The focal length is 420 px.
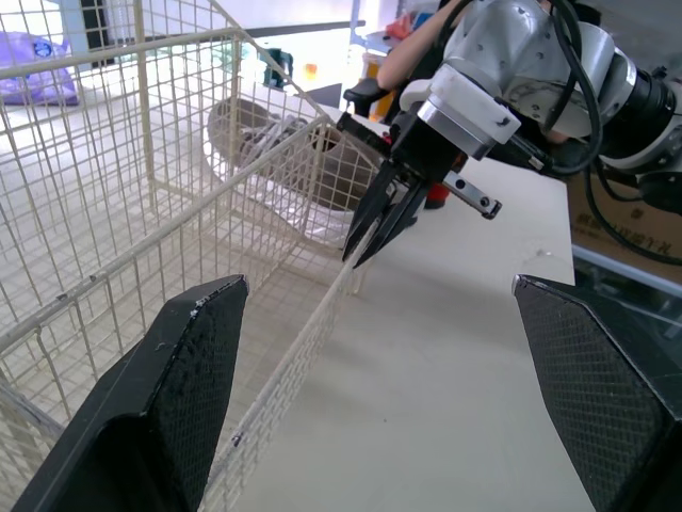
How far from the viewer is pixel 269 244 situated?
15.32 inches

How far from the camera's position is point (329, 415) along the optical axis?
0.893 feet

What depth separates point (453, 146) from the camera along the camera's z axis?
261 mm

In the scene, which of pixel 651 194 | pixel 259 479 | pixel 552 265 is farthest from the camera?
pixel 552 265

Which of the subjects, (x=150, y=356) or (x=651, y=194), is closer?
(x=150, y=356)

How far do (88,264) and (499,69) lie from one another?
12.90 inches

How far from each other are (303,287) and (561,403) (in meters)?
0.295

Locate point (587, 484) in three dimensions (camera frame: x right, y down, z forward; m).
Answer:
(0.043, 0.040, 0.071)

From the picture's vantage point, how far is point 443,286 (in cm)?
40.2

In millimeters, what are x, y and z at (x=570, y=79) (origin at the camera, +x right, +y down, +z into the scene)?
(142, -108, 257)

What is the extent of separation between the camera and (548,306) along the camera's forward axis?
0.281 ft

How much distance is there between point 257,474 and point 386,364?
0.400ft

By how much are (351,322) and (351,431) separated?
0.096 metres

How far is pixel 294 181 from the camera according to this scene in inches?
14.70

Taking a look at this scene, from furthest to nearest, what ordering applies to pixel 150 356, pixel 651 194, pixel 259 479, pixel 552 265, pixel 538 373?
pixel 552 265
pixel 651 194
pixel 259 479
pixel 538 373
pixel 150 356

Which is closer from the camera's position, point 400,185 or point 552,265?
point 400,185

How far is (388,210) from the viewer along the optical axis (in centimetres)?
28.0

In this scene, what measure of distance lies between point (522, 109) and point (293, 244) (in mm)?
224

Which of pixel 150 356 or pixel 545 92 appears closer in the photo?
pixel 150 356

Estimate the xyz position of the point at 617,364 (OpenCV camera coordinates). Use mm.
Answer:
(42, 17, 63)

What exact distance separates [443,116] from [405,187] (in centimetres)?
5.8

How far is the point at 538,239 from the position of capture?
0.517 meters

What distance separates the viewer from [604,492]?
0.218 ft
